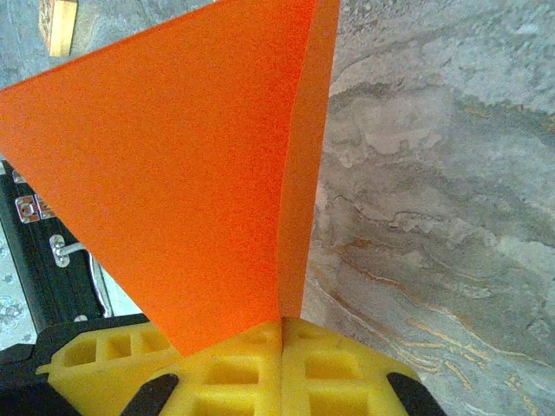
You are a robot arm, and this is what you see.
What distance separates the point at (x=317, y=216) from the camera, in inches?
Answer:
4.7 in
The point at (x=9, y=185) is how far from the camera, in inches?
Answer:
13.2 in
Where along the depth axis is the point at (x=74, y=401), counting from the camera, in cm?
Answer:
10.4 cm
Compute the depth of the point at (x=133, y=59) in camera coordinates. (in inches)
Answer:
2.5 in
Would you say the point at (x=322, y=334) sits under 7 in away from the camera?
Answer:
yes
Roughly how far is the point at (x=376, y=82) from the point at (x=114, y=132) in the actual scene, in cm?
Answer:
6.7 cm
